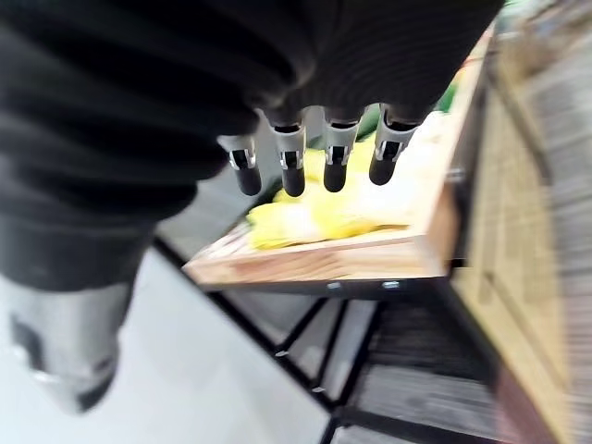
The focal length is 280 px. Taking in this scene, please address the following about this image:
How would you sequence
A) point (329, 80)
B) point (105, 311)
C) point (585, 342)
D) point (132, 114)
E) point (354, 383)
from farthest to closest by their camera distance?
point (354, 383) → point (585, 342) → point (105, 311) → point (329, 80) → point (132, 114)

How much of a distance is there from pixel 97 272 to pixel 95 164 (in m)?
0.05

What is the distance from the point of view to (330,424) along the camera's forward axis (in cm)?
93.3

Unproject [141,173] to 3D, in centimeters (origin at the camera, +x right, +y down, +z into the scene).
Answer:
(-3.3, -1.3, 6.2)

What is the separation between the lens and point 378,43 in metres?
0.06

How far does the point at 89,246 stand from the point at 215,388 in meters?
0.84

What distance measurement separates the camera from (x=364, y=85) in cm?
7.5

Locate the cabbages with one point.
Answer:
(315, 217)

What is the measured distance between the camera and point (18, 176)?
64 millimetres

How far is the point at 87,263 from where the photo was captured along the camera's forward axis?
3.56 inches

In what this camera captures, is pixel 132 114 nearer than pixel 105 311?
Yes

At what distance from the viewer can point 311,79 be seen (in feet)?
0.23

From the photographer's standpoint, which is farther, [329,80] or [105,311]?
[105,311]

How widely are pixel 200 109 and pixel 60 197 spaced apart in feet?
0.15

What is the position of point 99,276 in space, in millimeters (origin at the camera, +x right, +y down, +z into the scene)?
(-65, 15, 96)

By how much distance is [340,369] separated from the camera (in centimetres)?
98.8

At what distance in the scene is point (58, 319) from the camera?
0.10 metres

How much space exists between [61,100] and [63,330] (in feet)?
0.34
